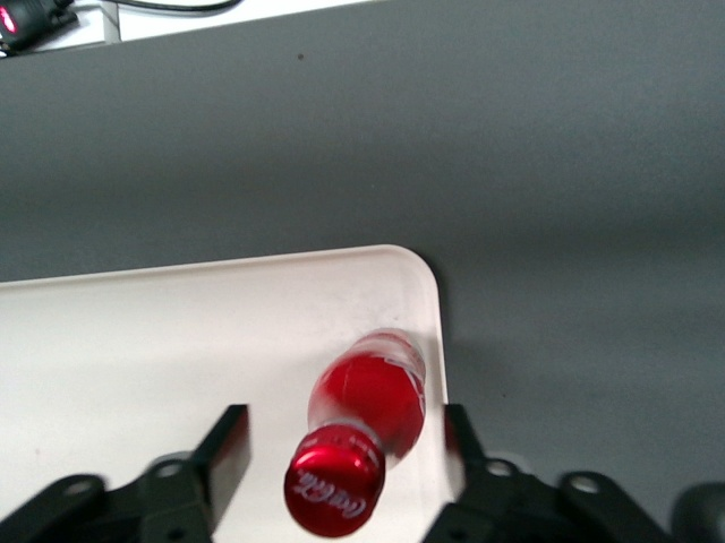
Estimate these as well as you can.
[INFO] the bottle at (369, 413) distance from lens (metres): 0.169
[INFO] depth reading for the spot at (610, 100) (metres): 0.278
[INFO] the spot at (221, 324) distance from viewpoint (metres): 0.298
